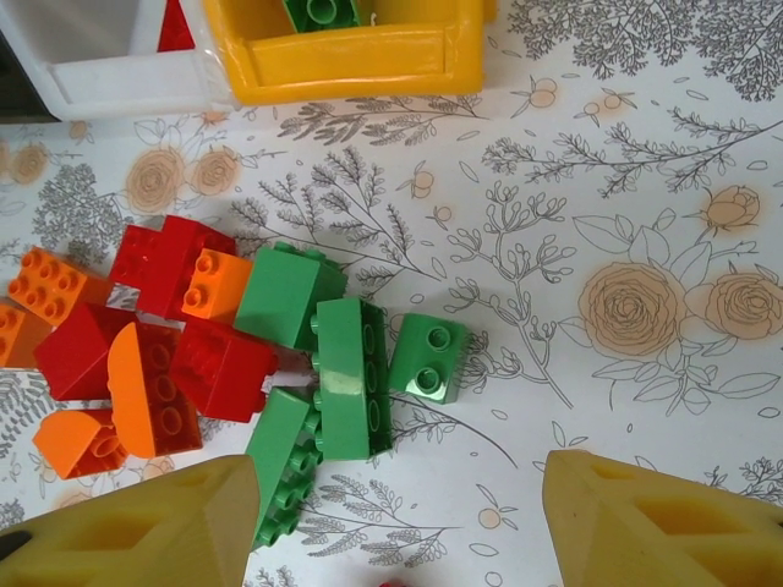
**With respect to the gripper's fingertips, which is closer: the yellow bin at pixel (420,49) or the green lego at pixel (428,360)?**
green lego

**Robot gripper question: is the stubby green plastic brick at pixel (351,398) within 0.07 m of the fingertips in a straight line? Answer yes or no.**
no

